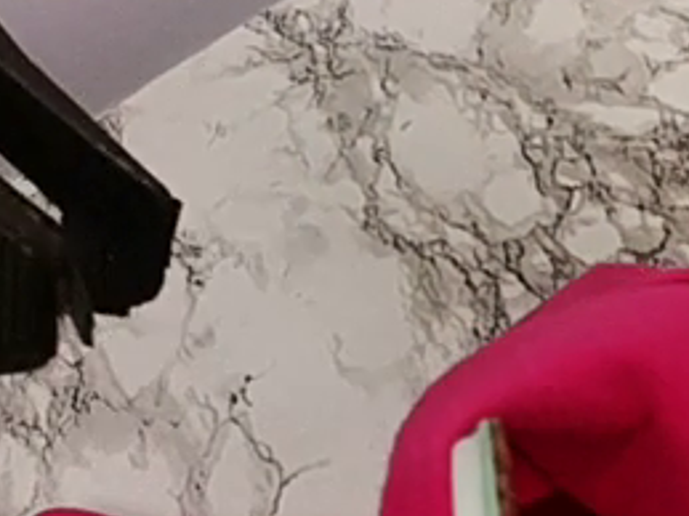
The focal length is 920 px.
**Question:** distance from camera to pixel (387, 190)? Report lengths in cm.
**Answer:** Roughly 40.6 cm.

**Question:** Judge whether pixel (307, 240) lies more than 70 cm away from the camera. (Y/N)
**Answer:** N.

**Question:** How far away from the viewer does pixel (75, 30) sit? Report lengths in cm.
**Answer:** Roughly 58.5 cm.

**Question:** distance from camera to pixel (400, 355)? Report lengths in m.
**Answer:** Roughly 0.344 m.

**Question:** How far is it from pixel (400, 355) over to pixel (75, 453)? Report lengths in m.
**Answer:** Roughly 0.144 m.

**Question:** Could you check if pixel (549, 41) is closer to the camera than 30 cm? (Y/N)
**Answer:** N.

